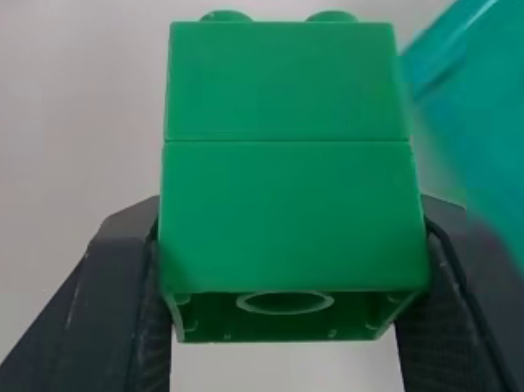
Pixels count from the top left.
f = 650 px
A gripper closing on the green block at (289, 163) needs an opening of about 3.2 cm.
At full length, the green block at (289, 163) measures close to 4.7 cm.
